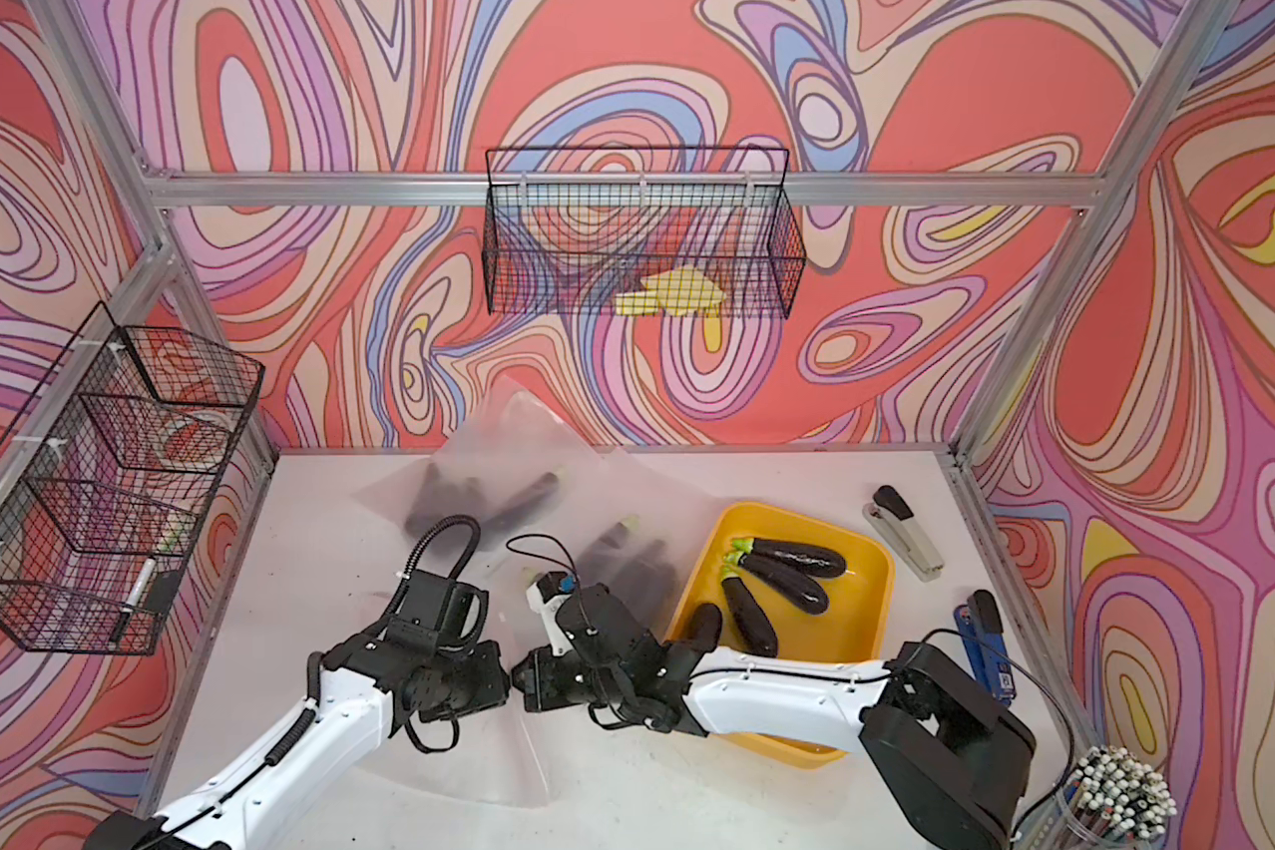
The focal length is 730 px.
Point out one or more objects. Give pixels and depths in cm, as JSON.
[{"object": "grey black stapler", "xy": [885, 513], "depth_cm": 110.2}]
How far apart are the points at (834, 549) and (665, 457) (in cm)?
33.1
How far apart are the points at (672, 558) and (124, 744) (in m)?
0.74
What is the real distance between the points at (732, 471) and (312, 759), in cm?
86.2
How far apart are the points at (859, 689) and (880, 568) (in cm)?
53.1
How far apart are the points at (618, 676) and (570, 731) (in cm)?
26.7
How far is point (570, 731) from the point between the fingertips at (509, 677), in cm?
12.1
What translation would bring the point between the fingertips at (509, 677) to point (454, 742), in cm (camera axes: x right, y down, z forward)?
-4.0, 3.4, -14.2
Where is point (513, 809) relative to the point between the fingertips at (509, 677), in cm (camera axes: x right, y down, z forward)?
0.5, 15.3, -0.5
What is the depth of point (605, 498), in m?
1.15
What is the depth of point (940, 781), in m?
0.47
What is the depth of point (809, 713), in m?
0.54
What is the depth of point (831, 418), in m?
1.23
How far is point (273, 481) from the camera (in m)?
1.21
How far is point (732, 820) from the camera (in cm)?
84.9
